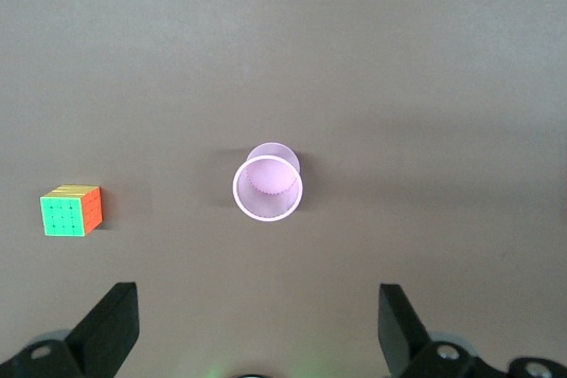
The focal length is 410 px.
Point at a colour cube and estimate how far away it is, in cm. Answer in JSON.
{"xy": [71, 209], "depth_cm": 60.2}
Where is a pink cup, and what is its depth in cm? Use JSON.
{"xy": [266, 184], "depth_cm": 62.2}
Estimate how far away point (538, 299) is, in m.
0.661
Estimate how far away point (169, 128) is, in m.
0.625
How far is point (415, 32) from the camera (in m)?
0.579
